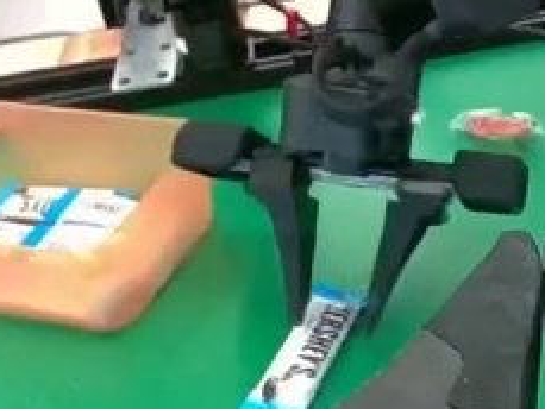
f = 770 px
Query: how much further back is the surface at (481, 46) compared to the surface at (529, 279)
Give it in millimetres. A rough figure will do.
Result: Approx. 565 millimeters.
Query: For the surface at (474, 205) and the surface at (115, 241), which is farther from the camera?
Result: The surface at (115, 241).
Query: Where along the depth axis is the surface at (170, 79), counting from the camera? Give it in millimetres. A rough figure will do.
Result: Approx. 658 millimeters.
